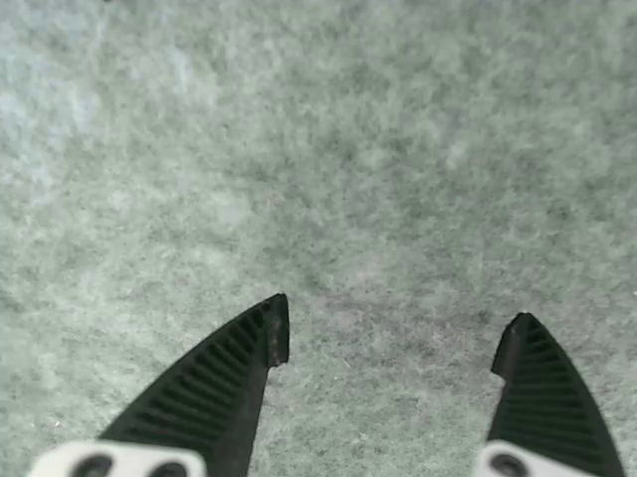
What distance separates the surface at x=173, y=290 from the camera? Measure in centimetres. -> 12.7
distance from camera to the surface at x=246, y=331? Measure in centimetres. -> 10.8
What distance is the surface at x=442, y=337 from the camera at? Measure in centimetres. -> 13.2
